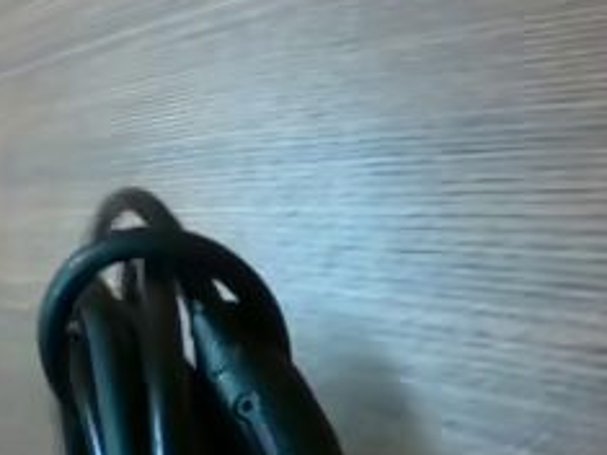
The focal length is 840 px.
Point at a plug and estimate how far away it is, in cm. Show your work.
Pixel: (282, 438)
Edge pixels: (237, 446), (324, 415)
Size in pixels = √((324 − 237)² + (446 − 415)²) = 92 px
True size ≈ 1.1 cm
Depth = focal length × true size ÷ size in pixels = 840 × 1.1 ÷ 92 = 10.0 cm
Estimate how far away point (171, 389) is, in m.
0.091
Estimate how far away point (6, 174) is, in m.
0.368
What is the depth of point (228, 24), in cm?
28.2
